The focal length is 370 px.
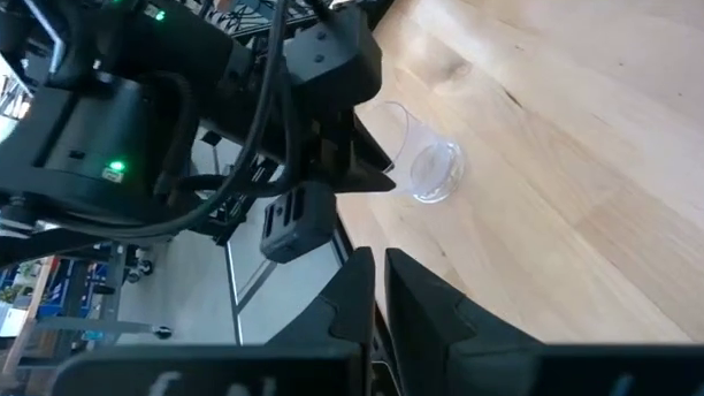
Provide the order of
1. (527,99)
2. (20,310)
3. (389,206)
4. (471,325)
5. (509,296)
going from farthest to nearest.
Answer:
(20,310), (389,206), (527,99), (509,296), (471,325)

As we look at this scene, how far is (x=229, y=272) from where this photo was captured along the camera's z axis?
2.659 meters

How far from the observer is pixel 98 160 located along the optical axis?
0.502ft

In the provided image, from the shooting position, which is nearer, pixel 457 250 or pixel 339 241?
pixel 457 250

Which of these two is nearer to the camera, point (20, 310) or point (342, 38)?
point (342, 38)

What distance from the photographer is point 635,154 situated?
0.250 metres

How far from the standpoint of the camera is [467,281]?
0.317m

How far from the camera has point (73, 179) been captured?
0.146m

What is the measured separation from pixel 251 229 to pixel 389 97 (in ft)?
7.468

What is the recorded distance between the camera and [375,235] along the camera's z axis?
0.424 m

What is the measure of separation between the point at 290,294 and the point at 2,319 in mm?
2531

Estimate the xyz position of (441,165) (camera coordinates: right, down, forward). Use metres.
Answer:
(0.090, -0.033, 0.379)

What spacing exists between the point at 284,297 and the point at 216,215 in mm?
1414

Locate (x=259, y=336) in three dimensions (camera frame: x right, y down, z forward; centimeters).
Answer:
(-52.3, 78.2, 209.9)

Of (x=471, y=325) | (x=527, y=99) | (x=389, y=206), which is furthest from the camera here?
(x=389, y=206)

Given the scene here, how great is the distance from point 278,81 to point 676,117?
0.824 feet

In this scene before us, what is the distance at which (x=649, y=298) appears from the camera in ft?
0.727

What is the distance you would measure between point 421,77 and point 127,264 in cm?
430.0

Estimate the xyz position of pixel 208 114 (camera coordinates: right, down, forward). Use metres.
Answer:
(-0.082, -0.048, 0.212)

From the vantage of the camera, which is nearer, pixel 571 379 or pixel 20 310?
pixel 571 379

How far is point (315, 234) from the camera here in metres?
0.195

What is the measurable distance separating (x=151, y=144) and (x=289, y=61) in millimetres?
89

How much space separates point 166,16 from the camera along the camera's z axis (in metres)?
0.187
